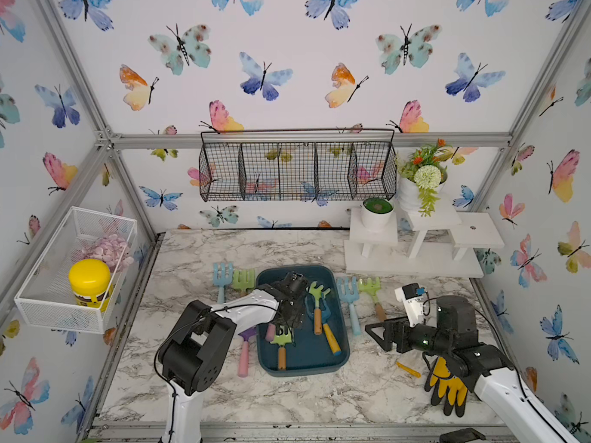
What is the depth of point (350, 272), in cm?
112.3
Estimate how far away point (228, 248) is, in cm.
119.6
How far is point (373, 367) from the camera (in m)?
0.91
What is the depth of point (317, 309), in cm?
99.5
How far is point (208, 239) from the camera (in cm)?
122.9
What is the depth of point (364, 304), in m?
1.04
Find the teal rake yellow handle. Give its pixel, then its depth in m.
(335, 346), 0.927 m
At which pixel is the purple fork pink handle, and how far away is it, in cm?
(244, 358), 91.3 cm
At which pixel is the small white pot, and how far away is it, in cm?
(376, 213), 96.5 cm
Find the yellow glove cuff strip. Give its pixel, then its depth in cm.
(416, 373), 88.5 cm
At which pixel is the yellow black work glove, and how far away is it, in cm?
(441, 386), 86.1 cm
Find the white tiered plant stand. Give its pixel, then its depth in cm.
(439, 244), 122.4 cm
